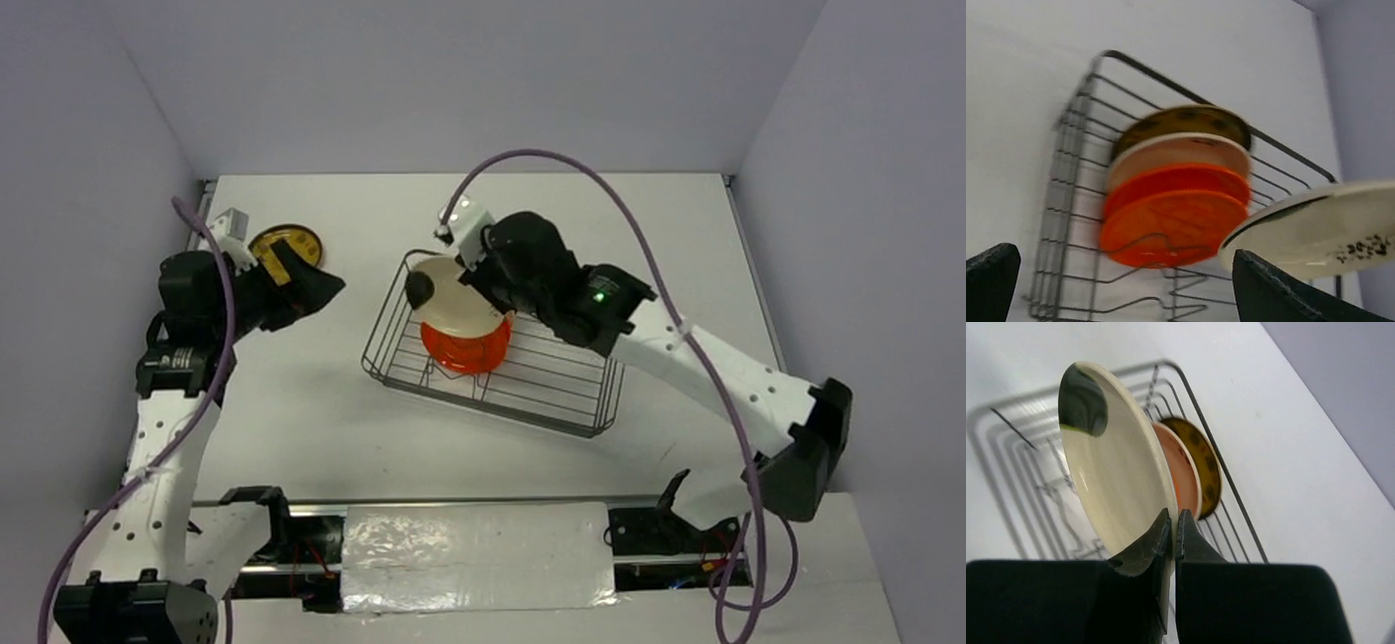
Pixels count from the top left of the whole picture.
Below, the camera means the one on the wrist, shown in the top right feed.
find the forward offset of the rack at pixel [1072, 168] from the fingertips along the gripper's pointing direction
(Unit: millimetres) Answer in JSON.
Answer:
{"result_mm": 220}
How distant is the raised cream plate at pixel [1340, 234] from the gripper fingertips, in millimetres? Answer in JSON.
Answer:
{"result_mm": 195}
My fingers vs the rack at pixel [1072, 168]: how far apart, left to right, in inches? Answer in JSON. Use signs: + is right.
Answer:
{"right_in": -2.6}
